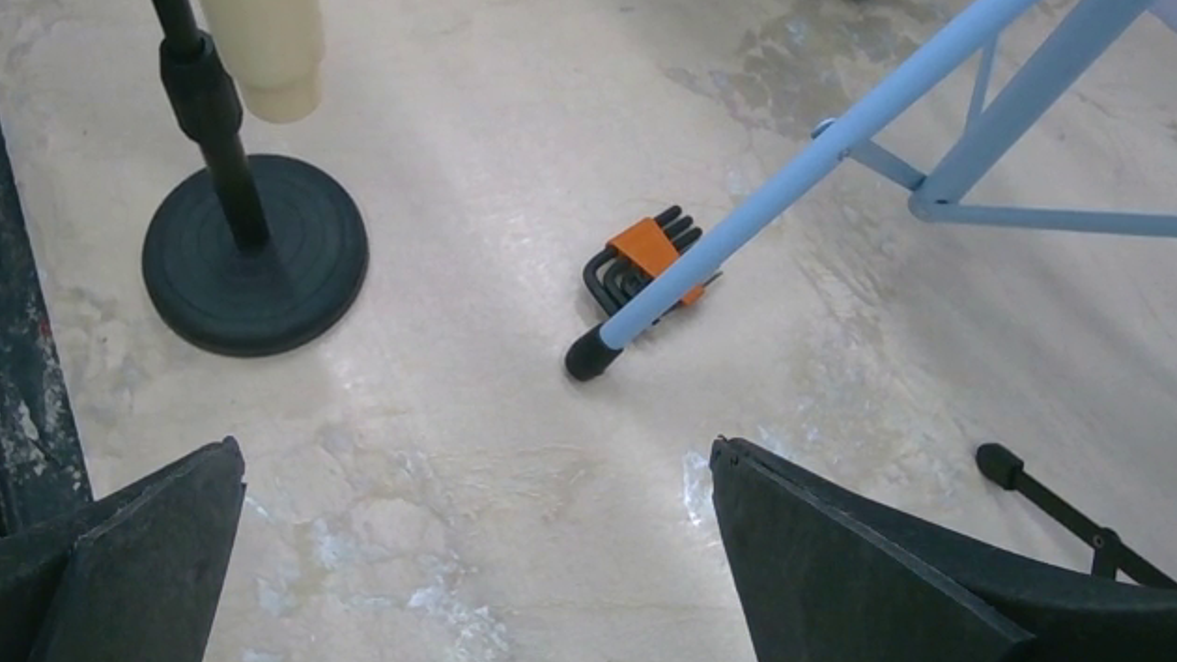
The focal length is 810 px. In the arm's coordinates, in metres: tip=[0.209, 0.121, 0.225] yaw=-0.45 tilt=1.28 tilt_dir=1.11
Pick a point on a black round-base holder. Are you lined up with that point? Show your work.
Black round-base holder: at (245, 303)
Going straight down, the gripper lands at: (456, 624)
Gap right in the image ~ -0.101 m
Gap up in the image ~ 0.138 m
Image right, in the arm's axes = (cos(yaw), sin(yaw)) = (cos(-0.45), sin(-0.45)) = (0.900, -0.435)
Image up, in the arm's axes = (-sin(yaw), cos(yaw)) = (0.435, 0.900)
Move = gap right * image right + gap up * image up = -0.101 * (0.900, -0.435) + 0.138 * (0.435, 0.900) = (-0.031, 0.168) m
Target = tip + move = (0.209, 0.121) + (-0.031, 0.168) = (0.178, 0.289) m
Distance to move = sqrt((-0.031)**2 + 0.168**2) = 0.171 m
Lined up (within 0.02 m)? 0.171 >= 0.02, so no
